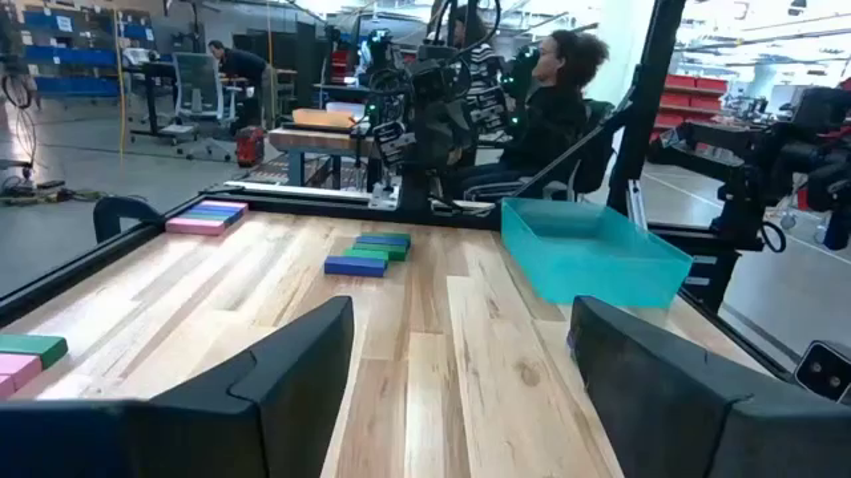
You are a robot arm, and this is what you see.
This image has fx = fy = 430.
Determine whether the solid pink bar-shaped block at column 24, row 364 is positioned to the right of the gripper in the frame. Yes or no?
No.
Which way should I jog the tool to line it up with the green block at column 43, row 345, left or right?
Left.
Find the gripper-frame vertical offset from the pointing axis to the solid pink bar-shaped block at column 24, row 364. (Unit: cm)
14.0 centimetres down.
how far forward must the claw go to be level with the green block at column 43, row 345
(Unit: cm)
Approx. 19.5 centimetres.
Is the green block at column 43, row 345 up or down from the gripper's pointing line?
Down.
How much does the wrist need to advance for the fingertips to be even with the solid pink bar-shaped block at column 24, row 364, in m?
Approx. 0.172 metres.
